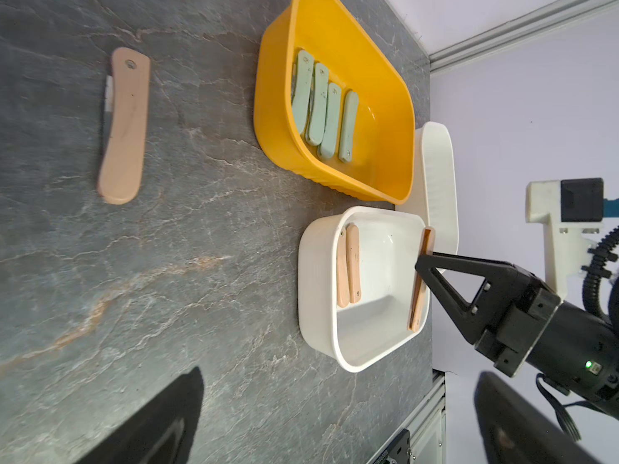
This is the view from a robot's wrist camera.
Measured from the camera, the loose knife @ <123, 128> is 18.7 centimeters away.
